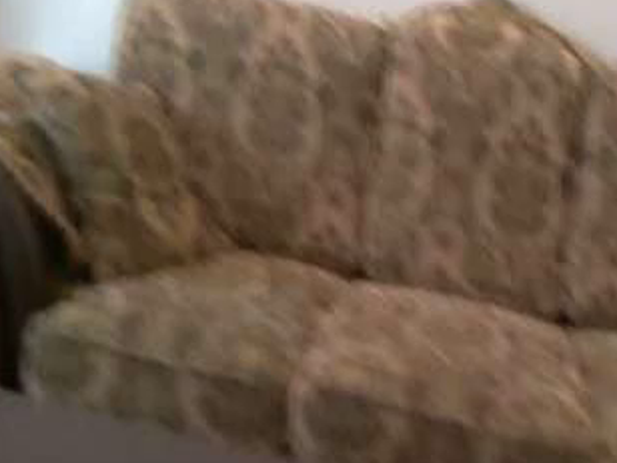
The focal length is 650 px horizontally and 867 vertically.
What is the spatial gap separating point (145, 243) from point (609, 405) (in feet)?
3.380

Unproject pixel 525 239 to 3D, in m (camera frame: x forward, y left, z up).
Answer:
(1.659, -0.570, -0.014)

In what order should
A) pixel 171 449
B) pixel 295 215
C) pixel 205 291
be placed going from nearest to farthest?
1. pixel 171 449
2. pixel 205 291
3. pixel 295 215

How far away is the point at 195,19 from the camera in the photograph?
188.5cm

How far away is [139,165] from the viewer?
1571 millimetres

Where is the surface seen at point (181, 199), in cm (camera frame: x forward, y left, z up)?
(166.9, 30.4, 5.5)

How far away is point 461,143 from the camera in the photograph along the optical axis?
1.712m

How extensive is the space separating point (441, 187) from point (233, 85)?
0.603 metres

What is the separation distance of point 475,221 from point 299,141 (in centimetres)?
50.0

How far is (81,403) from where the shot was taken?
131.5cm

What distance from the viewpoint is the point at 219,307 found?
4.547 ft

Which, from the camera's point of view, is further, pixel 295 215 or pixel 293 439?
pixel 295 215

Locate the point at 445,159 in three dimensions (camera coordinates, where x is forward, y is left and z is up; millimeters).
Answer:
(1719, -365, 143)

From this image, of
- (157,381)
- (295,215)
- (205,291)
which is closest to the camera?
(157,381)

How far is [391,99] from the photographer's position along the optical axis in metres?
1.778

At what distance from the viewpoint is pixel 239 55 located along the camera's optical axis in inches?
72.90

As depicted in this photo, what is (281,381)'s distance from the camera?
1240 mm

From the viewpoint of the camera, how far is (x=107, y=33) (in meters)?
2.267

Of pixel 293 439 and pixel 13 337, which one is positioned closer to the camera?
pixel 293 439

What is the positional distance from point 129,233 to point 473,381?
31.09 inches

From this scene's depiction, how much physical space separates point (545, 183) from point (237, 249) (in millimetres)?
835

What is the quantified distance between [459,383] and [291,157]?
0.787m

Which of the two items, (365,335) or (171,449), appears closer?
(171,449)
